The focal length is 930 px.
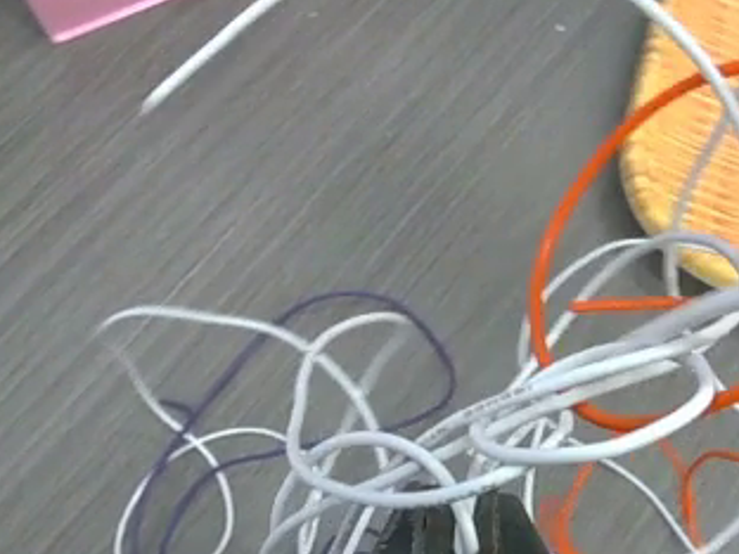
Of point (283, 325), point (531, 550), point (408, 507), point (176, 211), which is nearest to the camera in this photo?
point (531, 550)

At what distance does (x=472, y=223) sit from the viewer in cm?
37.3

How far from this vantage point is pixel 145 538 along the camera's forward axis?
0.325 metres

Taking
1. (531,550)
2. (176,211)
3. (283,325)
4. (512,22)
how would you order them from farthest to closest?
(512,22)
(176,211)
(283,325)
(531,550)

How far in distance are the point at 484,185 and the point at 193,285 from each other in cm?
12.1

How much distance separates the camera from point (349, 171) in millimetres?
388

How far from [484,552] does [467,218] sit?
27.4cm

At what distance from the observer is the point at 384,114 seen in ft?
1.310

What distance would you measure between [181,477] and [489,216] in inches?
6.07

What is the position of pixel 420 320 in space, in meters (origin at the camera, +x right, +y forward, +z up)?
(0.020, 0.356, -0.017)

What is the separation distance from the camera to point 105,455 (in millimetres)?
340

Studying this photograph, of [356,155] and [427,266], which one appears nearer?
[427,266]

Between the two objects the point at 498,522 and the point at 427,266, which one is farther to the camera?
the point at 427,266

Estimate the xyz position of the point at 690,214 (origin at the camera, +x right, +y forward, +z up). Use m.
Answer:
(0.122, 0.347, 0.024)

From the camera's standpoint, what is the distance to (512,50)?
411 mm

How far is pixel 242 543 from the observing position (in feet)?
1.055

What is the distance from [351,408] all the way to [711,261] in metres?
0.142

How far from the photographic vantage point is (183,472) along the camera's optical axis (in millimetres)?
335

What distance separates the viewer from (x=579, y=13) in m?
0.418

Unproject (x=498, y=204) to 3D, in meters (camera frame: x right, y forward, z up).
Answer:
(0.052, 0.376, 0.029)

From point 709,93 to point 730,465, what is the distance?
15.4 cm

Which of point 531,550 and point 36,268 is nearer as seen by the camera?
point 531,550

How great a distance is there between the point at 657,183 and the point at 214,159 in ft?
0.580
